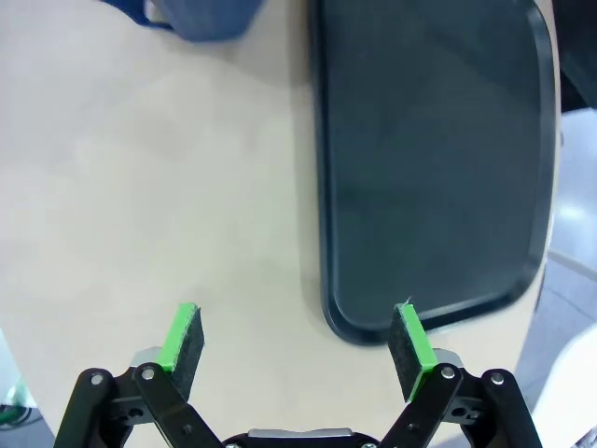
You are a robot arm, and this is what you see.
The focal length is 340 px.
Query: What distance is point [63, 372] from the camera at?
A. 9.8in
B. 20.4in
Result: A. 9.8in
Query: distance from point [116, 162] to point [260, 267]?
A. 10.8in
B. 3.7in
C. 7.6in
D. 5.3in
Result: D. 5.3in
Query: Which one's further back, point [260, 267] or point [552, 336]?
A. point [260, 267]
B. point [552, 336]
Result: B. point [552, 336]
Query: As seen in the photo, which lies farther from the camera: point [309, 224] or point [116, 162]?
A. point [116, 162]
B. point [309, 224]
Result: B. point [309, 224]
Query: What is the distance between the camera and point [533, 40]?
A. 9.9in
B. 2.3in
C. 4.8in
Result: A. 9.9in
Query: What's the camera's distance to point [236, 156]?
A. 9.1in
B. 5.2in
Result: A. 9.1in
